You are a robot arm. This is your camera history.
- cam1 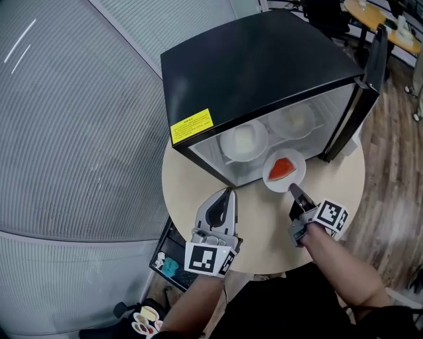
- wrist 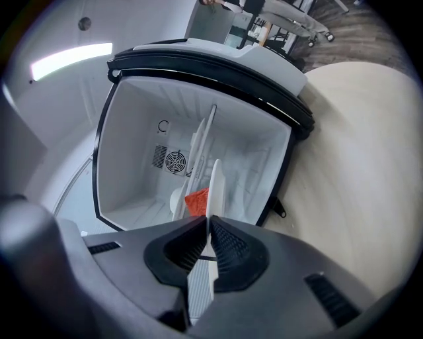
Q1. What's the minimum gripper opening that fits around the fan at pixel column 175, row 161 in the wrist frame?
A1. About 8.3 cm, judging by the image.

